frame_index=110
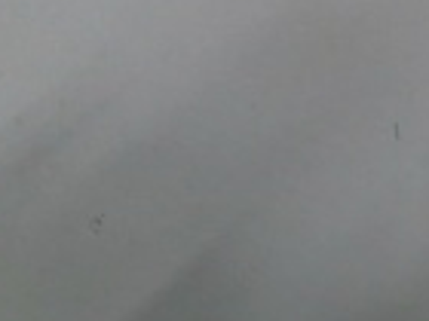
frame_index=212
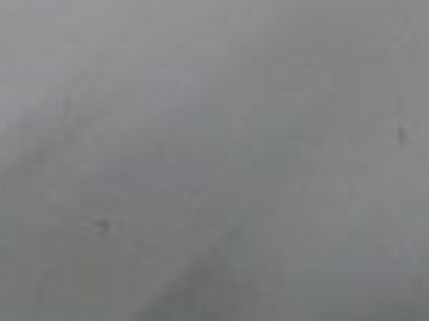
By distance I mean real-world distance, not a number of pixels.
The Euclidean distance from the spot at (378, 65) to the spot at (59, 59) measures 0.07 meters.
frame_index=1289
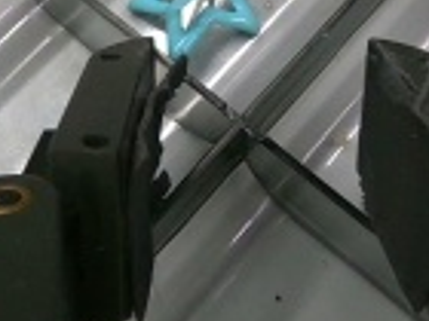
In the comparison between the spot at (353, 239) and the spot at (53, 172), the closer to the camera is the spot at (53, 172).
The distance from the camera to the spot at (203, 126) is 0.12 meters.
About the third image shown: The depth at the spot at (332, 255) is 0.12 meters.
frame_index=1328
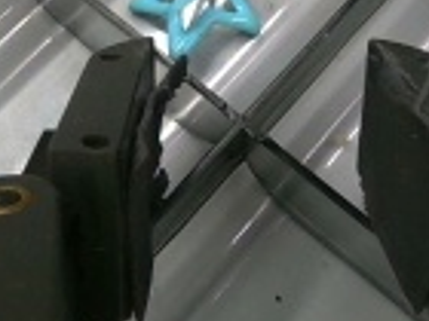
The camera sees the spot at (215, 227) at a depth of 0.12 meters.
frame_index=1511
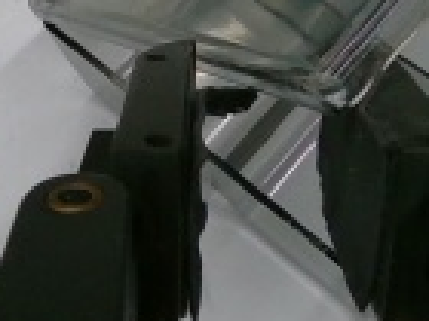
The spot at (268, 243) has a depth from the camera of 0.20 meters.
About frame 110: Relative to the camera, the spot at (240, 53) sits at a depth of 0.15 meters.
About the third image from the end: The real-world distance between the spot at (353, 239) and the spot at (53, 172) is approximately 0.06 meters.
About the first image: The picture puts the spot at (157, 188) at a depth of 0.14 meters.
